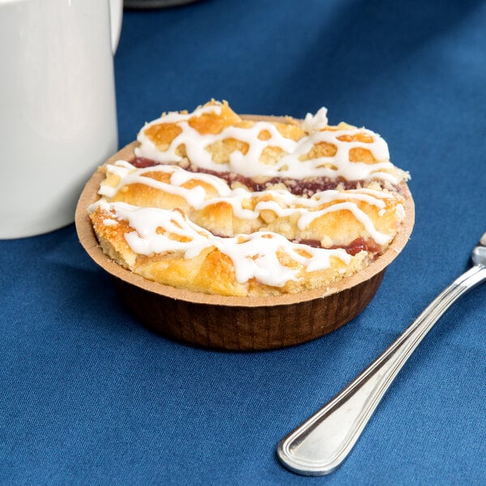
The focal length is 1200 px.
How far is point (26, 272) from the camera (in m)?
0.47
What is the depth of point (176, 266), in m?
0.41
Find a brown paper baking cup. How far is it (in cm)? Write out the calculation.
Pixel: (238, 311)
Edges: (87, 253), (362, 309)
Span in the image = sqrt((362 - 87)^2 + (309 - 253)^2) = 281 px
Actual span: about 9.8 cm
Depth = focal length * actual span / span in the image = 1200 * 9.8 / 281 = 41.9 cm
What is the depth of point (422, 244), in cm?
48.9
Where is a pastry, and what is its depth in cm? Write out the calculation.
Pixel: (249, 202)
Edges: (88, 210), (402, 198)
Span in the image = sqrt((402 - 88)^2 + (210 - 198)^2) = 314 px
Actual span: about 11.7 cm
Depth = focal length * actual span / span in the image = 1200 * 11.7 / 314 = 44.7 cm
